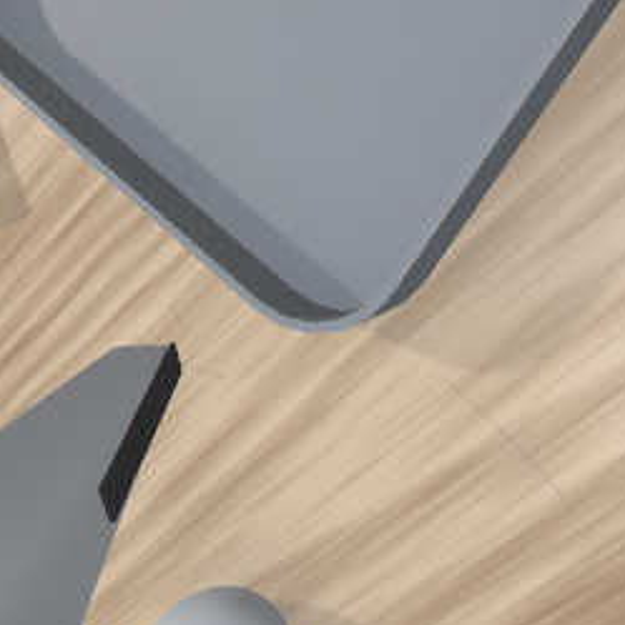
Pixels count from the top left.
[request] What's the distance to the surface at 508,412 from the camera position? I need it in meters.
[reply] 0.208 meters.
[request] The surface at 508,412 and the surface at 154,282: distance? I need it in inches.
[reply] 4.5 inches or so.
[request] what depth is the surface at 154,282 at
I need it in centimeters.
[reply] That's 25.9 centimeters.
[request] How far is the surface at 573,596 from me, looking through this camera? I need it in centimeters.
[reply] About 20.8 centimeters.
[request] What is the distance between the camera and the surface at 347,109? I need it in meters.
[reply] The camera is 0.213 meters from the surface at 347,109.
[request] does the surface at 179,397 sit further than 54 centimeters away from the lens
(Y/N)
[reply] N
